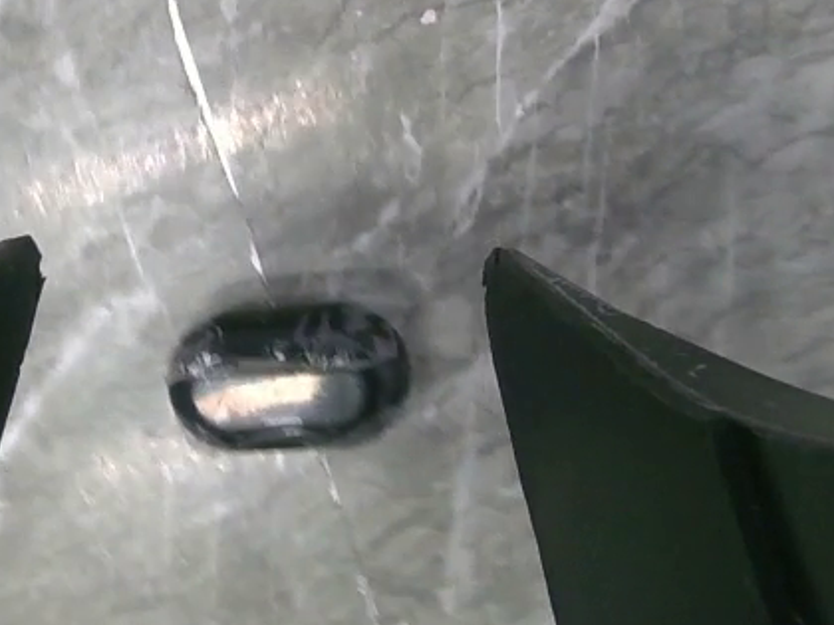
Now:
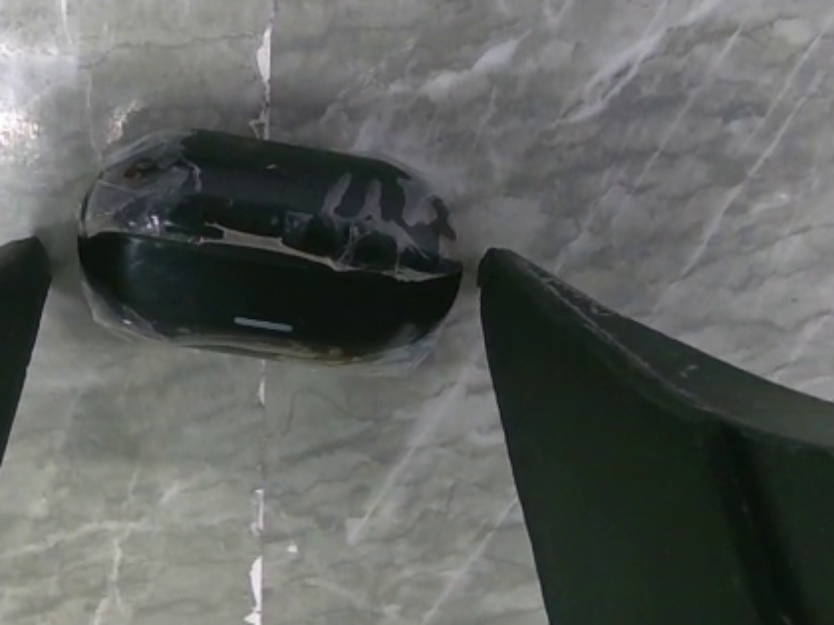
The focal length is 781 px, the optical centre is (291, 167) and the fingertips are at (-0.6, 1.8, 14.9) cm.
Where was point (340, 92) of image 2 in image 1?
[305, 266]
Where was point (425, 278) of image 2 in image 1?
[372, 364]
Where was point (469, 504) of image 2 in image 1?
[527, 555]
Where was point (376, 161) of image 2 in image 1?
[337, 302]
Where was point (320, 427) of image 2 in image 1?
[385, 511]
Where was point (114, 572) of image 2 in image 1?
out of view
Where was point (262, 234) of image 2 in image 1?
[262, 359]
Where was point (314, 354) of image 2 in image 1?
[322, 433]
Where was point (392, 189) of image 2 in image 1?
[336, 314]
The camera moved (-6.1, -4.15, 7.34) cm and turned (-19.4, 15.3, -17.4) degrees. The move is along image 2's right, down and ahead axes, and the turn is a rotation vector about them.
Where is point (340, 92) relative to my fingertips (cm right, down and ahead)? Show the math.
Same point in image 1: (305, 266)
Lens distortion: small
With the camera's turn undone = (305, 266) rotated by (19.4, -15.3, 17.4) degrees = (102, -34)
Shift in x = 102 - 340 = -238 px
Pixels from centre = 102 - 291 = -189 px
Depth = (focal length · move right - pixels from centre · move ahead) / shift = (781 · (-6.1) - (-189) · 7.34) / (-238) = (-4764.1 - (-1387.26)) / (-238) = -3376.84 / (-238) = 14.2 cm
Right of the camera = (x - centre x) · depth / focal length = (340 - 291) · 14.2 / 781 = 0.9 cm
Down from the camera = (y - centre y) · depth / focal length = (92 - 167) · 14.2 / 781 = -1.4 cm
Offset = (right, down, depth) - fingertips = (0.9, -1.4, 14.2) - (-0.6, 1.8, 14.9) = (1.5, -3.2, -0.7) cm
If I closed now, would that point be between the fingertips? no
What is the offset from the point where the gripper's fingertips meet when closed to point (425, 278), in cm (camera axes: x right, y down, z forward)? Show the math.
Same point in image 1: (372, 364)
Lens distortion: small
With the camera's turn undone = (372, 364) rotated by (19.4, -15.3, 17.4) degrees = (142, 82)
Shift in x = 142 - 425 = -283 px
Pixels from centre = 142 - 291 = -149 px
Depth = (focal length · move right - pixels from centre · move ahead) / shift = (781 · (-6.1) - (-149) · 7.34) / (-283) = (-4764.1 - (-1093.66)) / (-283) = -3670.44 / (-283) = 13.0 cm
Right of the camera = (x - centre x) · depth / focal length = (425 - 291) · 13.0 / 781 = 2.2 cm
Down from the camera = (y - centre y) · depth / focal length = (278 - 167) · 13.0 / 781 = 1.8 cm
Offset = (right, down, depth) - fingertips = (2.2, 1.8, 13.0) - (-0.6, 1.8, 14.9) = (2.8, 0.0, -1.9) cm
If I closed now, would that point be between the fingertips? maybe
